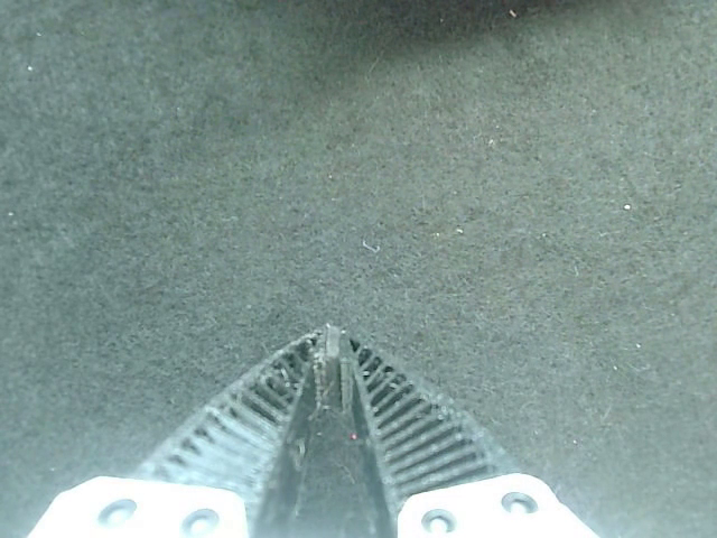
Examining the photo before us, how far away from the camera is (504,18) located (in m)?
0.154

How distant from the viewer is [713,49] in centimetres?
14.7

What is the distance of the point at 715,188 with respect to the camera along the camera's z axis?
0.145 meters
